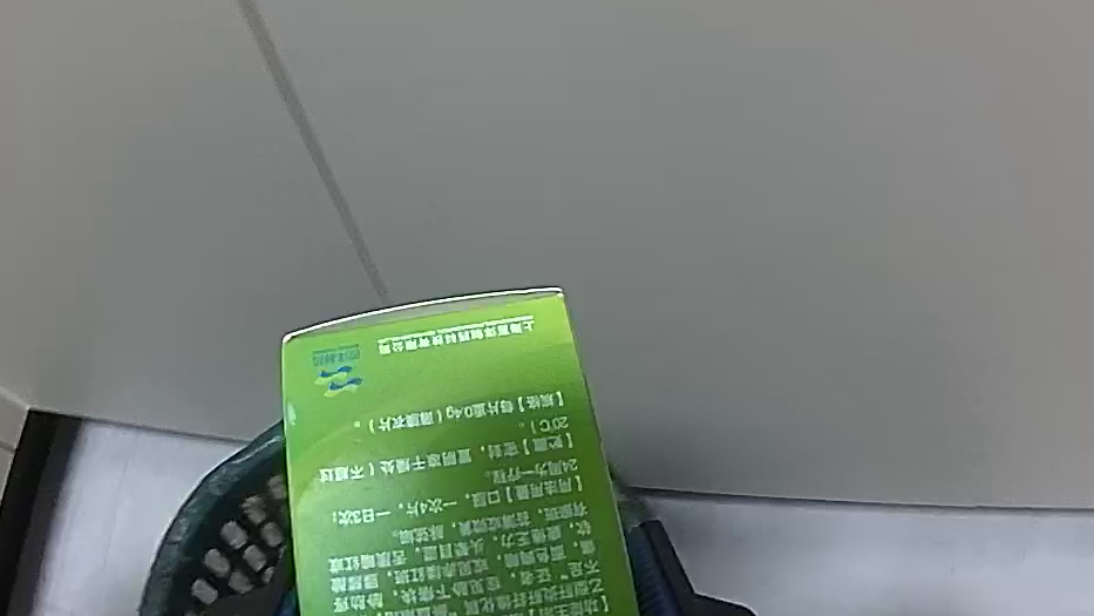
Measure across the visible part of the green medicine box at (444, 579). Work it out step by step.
Actual span ≈ 4.4 cm
Edge pixels: (300, 604), (623, 550)
Apparent span = √((623 − 300)² + (604 − 550)²) = 327 px
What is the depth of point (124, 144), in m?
0.213
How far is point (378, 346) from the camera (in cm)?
10.8
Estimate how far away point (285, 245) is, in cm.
26.1
